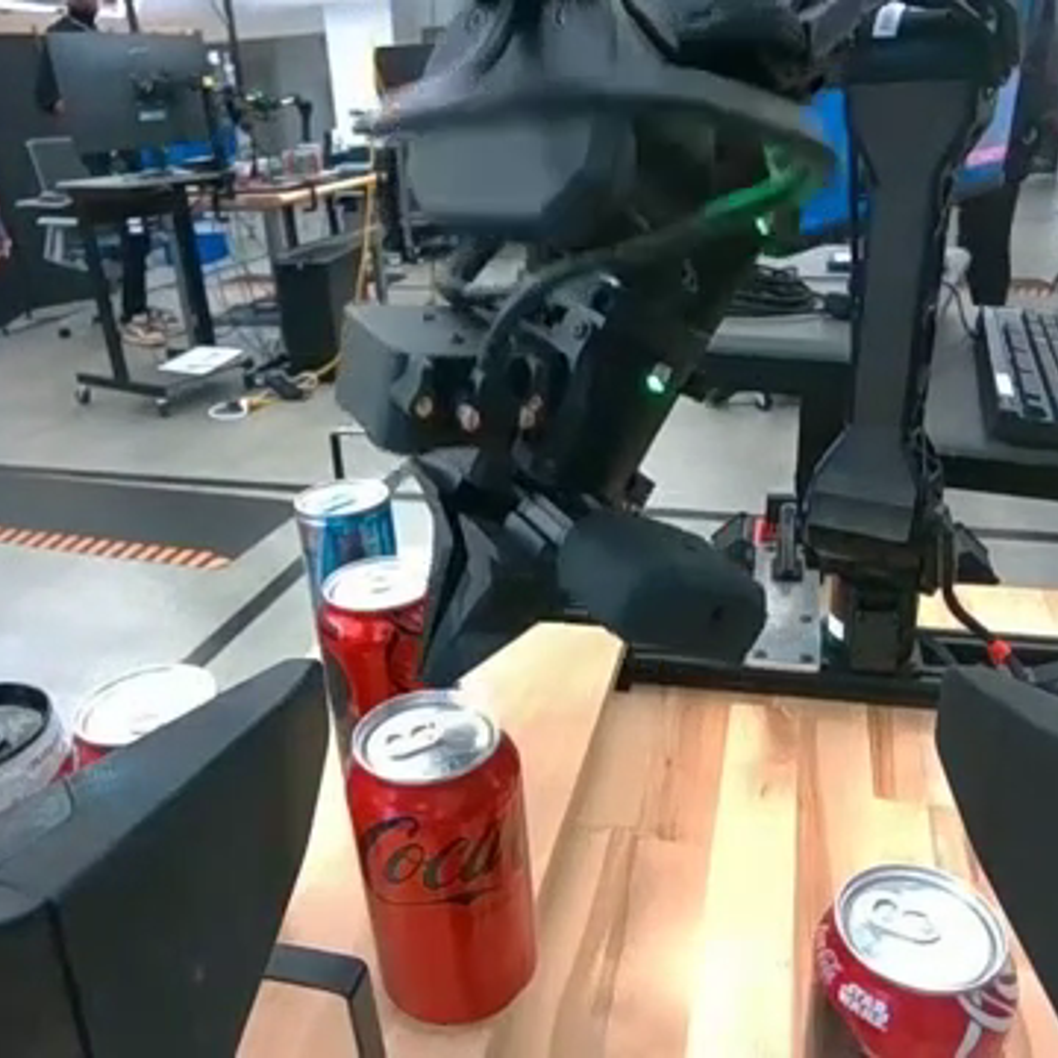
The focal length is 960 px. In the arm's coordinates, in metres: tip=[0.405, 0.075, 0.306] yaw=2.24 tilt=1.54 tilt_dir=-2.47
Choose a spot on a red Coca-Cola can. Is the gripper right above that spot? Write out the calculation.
Red Coca-Cola can: pixel (915, 971)
Where the gripper would land: below the picture
Gap right in the picture ≈ 0.096 m
Gap up in the picture ≈ 0.132 m
Picture right, in the arm's axes = (cos(yaw), sin(yaw)) = (cos(2.24), sin(2.24)) = (-0.620, 0.784)
Picture up, in the arm's axes = (-sin(yaw), cos(yaw)) = (-0.784, -0.620)
Move = gap right × picture right + gap up × picture up = 0.096 × (-0.620, 0.784) + 0.132 × (-0.784, -0.620) = (-0.163, -0.007) m
Target = tip + move = (0.405, 0.075) + (-0.163, -0.007) = (0.242, 0.068) m
Distance to move = √((-0.163)² + (-0.007)²) = 0.163 m
Lined up (within 0.02 m)? 0.163 ≥ 0.02, so no
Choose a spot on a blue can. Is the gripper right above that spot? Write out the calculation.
Blue can: pixel (342, 509)
Where the gripper would land: below the picture
Gap right in the picture ≈ -0.128 m
Gap up in the picture ≈ 0.388 m
Picture right, in the arm's axes = (cos(yaw), sin(yaw)) = (cos(2.24), sin(2.24)) = (-0.620, 0.784)
Picture up, in the arm's axes = (-sin(yaw), cos(yaw)) = (-0.784, -0.620)
Move = gap right × picture right + gap up × picture up = -0.128 × (-0.620, 0.784) + 0.388 × (-0.784, -0.620) = (-0.225, -0.341) m
Target = tip + move = (0.405, 0.075) + (-0.225, -0.341) = (0.180, -0.266) m
Distance to move = √((-0.225)² + (-0.341)²) = 0.409 m
Lined up (within 0.02 m)? 0.409 ≥ 0.02, so no
